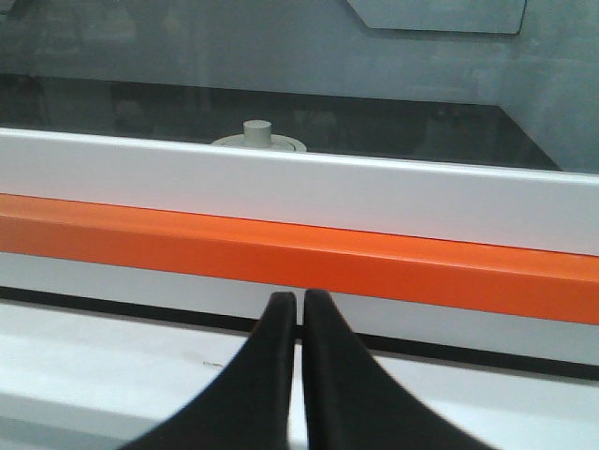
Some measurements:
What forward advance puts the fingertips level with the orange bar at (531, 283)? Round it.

4 in.

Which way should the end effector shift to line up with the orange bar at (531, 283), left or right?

Right for the orange bar at (531, 283).

